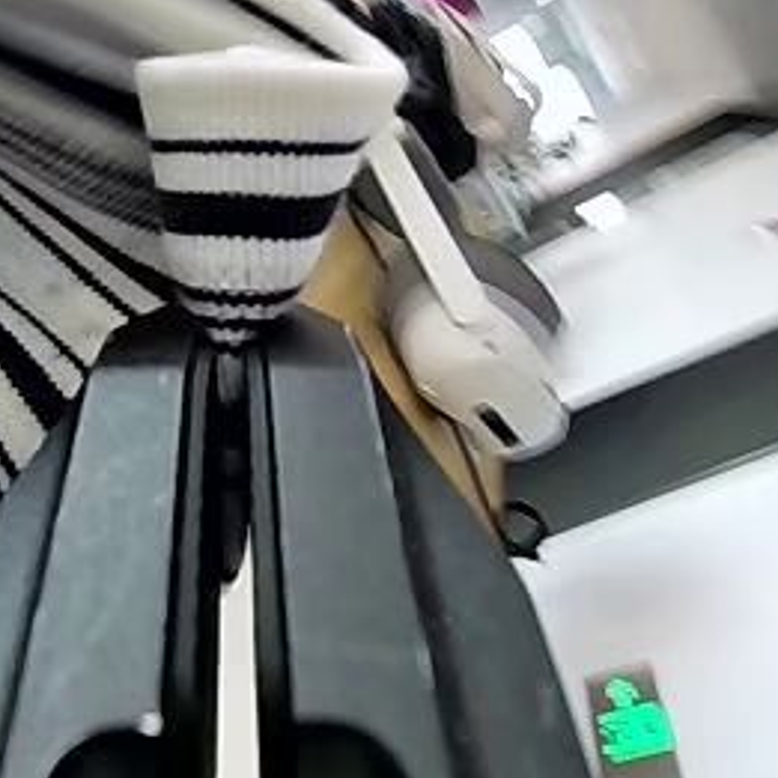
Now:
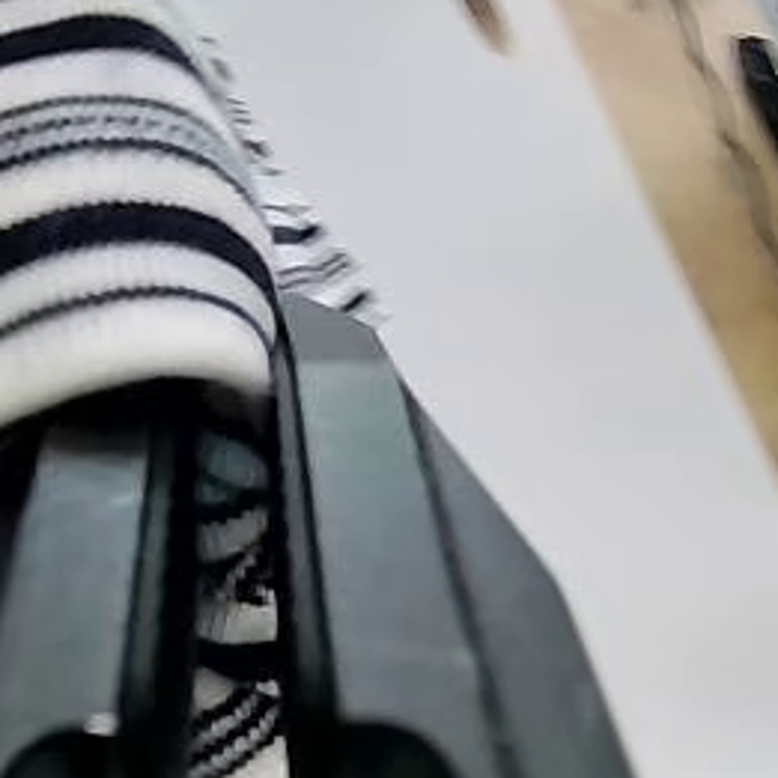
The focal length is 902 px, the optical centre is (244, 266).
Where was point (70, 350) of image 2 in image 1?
out of view
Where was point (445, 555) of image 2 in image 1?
on the gripper
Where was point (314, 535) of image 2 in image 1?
on the gripper
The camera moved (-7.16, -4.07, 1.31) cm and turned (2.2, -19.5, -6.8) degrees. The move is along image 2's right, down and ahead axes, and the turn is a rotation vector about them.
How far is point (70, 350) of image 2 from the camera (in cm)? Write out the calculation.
Same point in image 1: out of view, so can't triangulate
Estimated depth ≈ 6.8 cm
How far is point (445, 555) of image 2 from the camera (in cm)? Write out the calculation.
Same point in image 1: it moves with the camera, so can't triangulate
Estimated depth ≈ 6.3 cm
